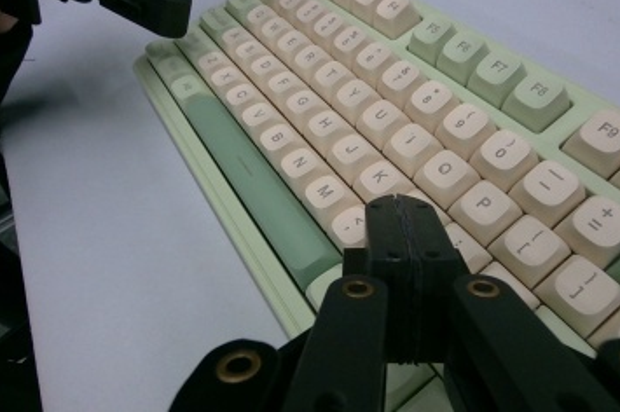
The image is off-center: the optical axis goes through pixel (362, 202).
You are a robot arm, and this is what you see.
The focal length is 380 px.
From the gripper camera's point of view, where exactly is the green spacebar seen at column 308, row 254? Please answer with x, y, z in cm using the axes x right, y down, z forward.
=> -1.9, 1.8, 13.1
